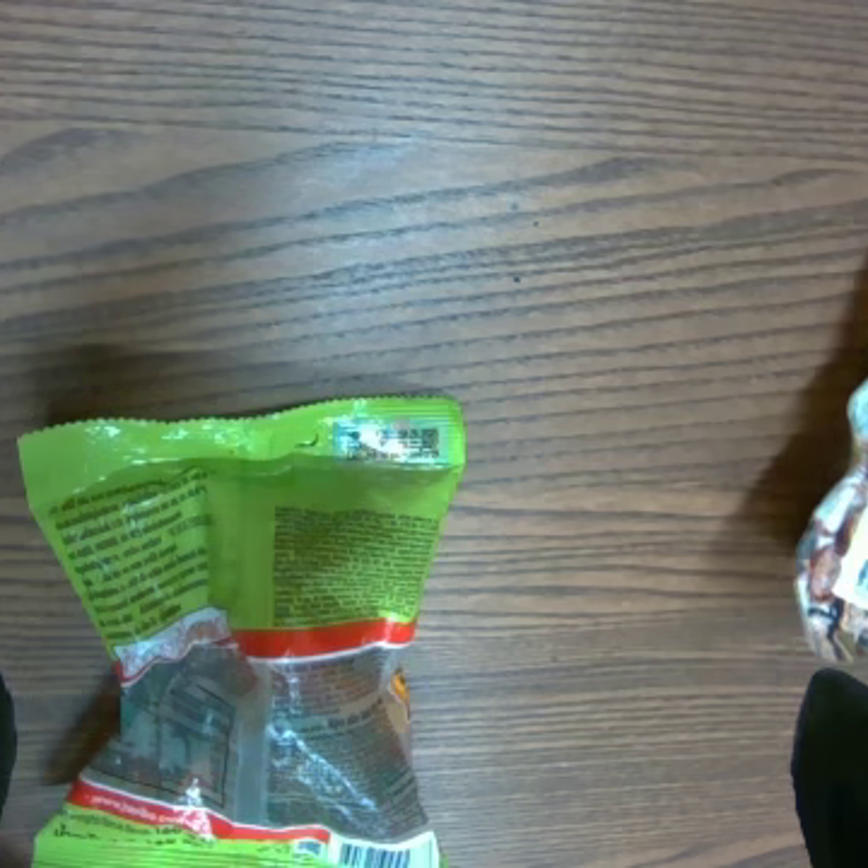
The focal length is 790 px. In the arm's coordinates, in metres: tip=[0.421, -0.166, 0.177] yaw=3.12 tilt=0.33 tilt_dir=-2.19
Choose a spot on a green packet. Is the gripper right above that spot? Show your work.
Green packet: pixel (242, 529)
Going straight down, the gripper lands at: (293, 446)
Offset right in the picture ≈ -0.017 m
Offset up in the picture ≈ -0.023 m
Picture right, in the arm's axes = (cos(yaw), sin(yaw)) = (cos(3.12), sin(3.12)) = (-1.000, 0.022)
Picture up, in the arm's axes = (-sin(yaw), cos(yaw)) = (-0.022, -1.000)
Move = offset right × picture right + offset up × picture up = -0.017 × (-1.000, 0.022) + (-0.023) × (-0.022, -1.000) = (0.018, 0.023) m
Target = tip + move = (0.421, -0.166) + (0.018, 0.023) = (0.439, -0.143) m
Distance to move = √(0.018² + 0.023²) = 0.029 m
Lined up (within 0.02 m)? 0.029 ≥ 0.02, so no
